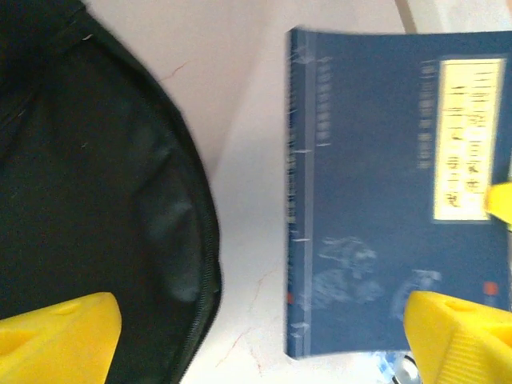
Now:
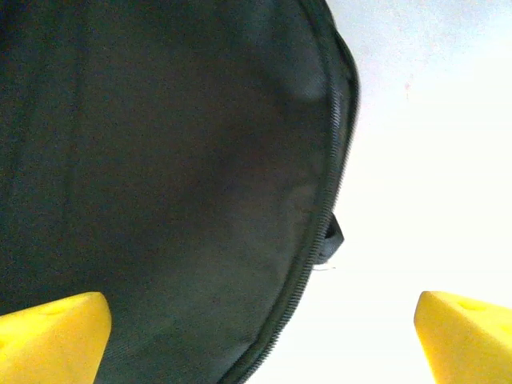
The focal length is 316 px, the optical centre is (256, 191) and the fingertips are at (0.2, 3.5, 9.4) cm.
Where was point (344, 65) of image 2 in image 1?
[214, 283]
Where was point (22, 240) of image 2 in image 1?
out of view
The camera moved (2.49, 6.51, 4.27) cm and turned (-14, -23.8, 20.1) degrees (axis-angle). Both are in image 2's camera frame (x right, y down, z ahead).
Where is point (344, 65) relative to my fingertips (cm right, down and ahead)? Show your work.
Same point in image 1: (214, 283)
Lens distortion: small
Without the rotation = (214, 283) rotated by (14, 23.8, -20.1) degrees = (366, 192)
Disparity in y = 192 - 65 = 127 px
Pixels from centre = 192 - 191 = 1 px
Depth = (focal length × move down - pixels from centre × move ahead) / disparity = (316 × 6.51 - 1 × 4.27) / 127 = (2057.16 - 4.27) / 127 = 2052.89 / 127 = 16.2 cm
Right of the camera = (x - centre x) × depth / focal length = (344 - 256) × 16.2 / 316 = 4.5 cm
Down from the camera = (y - centre y) × depth / focal length = (65 - 191) × 16.2 / 316 = -6.5 cm
Offset = (right, down, depth) - fingertips = (4.5, -6.5, 16.2) - (0.2, 3.5, 9.4) = (4.3, -10.0, 6.8) cm
If I closed now, would that point be between the fingertips? no
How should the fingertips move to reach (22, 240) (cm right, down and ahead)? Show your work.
Same point in image 1: out of view, so can't triangulate
Depth ≈ 17.1 cm
Right of the camera = (x - centre x) × depth / focal length = (22 - 256) × 17.1 / 316 = -12.7 cm
Down from the camera = (y - centre y) × depth / focal length = (240 - 191) × 17.1 / 316 = 2.7 cm
Offset = (right, down, depth) - fingertips = (-12.7, 2.7, 17.1) - (0.2, 3.5, 9.4) = (-12.9, -0.8, 7.7) cm
If I closed now, would that point be between the fingertips? no
